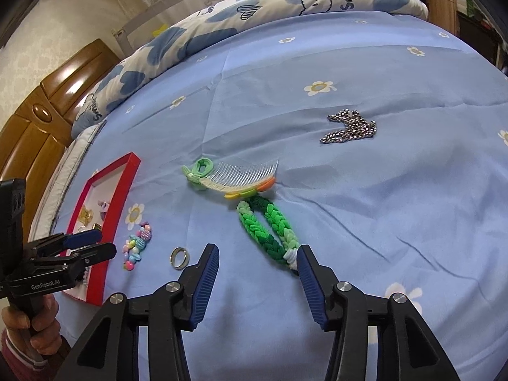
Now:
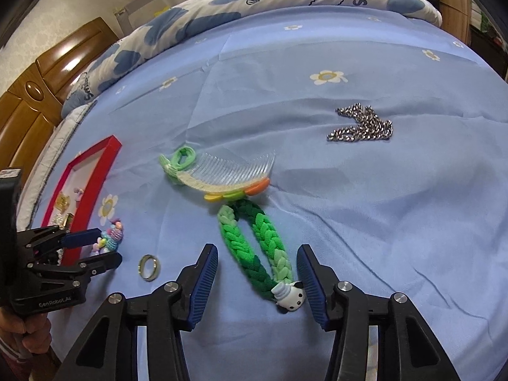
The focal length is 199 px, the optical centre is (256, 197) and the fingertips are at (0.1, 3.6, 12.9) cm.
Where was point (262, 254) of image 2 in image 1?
[274, 234]
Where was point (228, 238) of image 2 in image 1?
[247, 223]
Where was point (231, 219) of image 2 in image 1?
[248, 210]
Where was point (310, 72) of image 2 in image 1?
[303, 84]
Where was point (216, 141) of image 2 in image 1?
[229, 152]
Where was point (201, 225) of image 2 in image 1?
[222, 219]
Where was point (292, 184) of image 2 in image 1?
[294, 180]
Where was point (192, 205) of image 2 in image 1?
[214, 204]
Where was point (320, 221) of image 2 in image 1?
[317, 206]
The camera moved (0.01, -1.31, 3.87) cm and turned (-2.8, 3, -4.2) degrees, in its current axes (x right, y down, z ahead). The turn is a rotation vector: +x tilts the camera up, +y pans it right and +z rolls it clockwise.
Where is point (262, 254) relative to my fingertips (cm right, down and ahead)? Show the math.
In image 1: (274, 234)
Lens distortion: small
Corrected for the turn = (274, 234) rotated by (2.8, -3, 4.2) degrees = (261, 225)
Disparity in y = 225 - 254 = -29 px
Pixels from centre = 225 - 197 = 28 px
Depth = (focal length * move down - pixels from centre * move ahead) / disparity = (199 * (-1.31) - 28 * 3.87) / (-29) = (-260.69 - 108.36) / (-29) = -369.05 / (-29) = 12.7 cm
Right of the camera = (x - centre x) * depth / focal length = (262 - 256) * 12.7 / 199 = 0.4 cm
Down from the camera = (y - centre y) * depth / focal length = (254 - 197) * 12.7 / 199 = 3.6 cm
Offset = (right, down, depth) - fingertips = (0.4, 3.6, 12.7) - (0.1, 3.6, 12.9) = (0.3, 0.0, -0.2) cm
If I closed now, would that point be between the fingertips? yes
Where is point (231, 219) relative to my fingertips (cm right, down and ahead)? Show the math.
In image 1: (248, 210)
Lens distortion: small
Corrected for the turn = (248, 210) rotated by (2.8, -3, 4.2) degrees = (237, 199)
Disparity in y = 199 - 219 = -20 px
Pixels from centre = 199 - 197 = 2 px
Depth = (focal length * move down - pixels from centre * move ahead) / disparity = (199 * (-1.31) - 2 * 3.87) / (-20) = (-260.69 - 7.74) / (-20) = -268.43 / (-20) = 13.4 cm
Right of the camera = (x - centre x) * depth / focal length = (231 - 256) * 13.4 / 199 = -1.7 cm
Down from the camera = (y - centre y) * depth / focal length = (219 - 197) * 13.4 / 199 = 1.5 cm
Offset = (right, down, depth) - fingertips = (-1.7, 1.5, 13.4) - (0.1, 3.6, 12.9) = (-1.8, -2.1, 0.5) cm
If I closed now, would that point be between the fingertips? no
